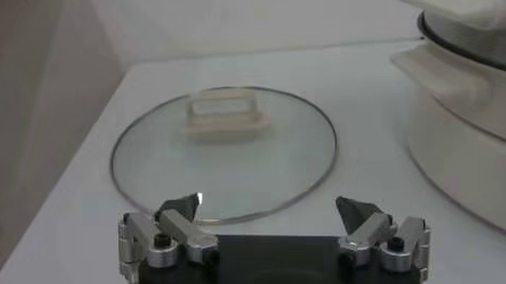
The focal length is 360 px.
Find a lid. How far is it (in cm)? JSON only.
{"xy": [236, 144], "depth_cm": 44.7}
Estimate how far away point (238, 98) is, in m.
0.437
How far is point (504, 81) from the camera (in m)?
0.251
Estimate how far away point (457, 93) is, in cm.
26.8
